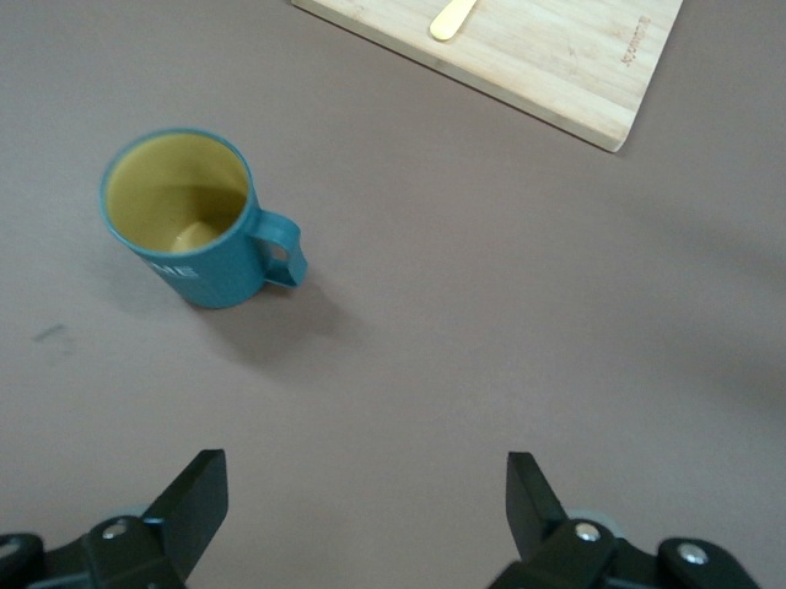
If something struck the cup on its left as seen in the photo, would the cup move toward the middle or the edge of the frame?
the middle
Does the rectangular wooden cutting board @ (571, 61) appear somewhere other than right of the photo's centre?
no
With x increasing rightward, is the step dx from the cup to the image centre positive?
yes
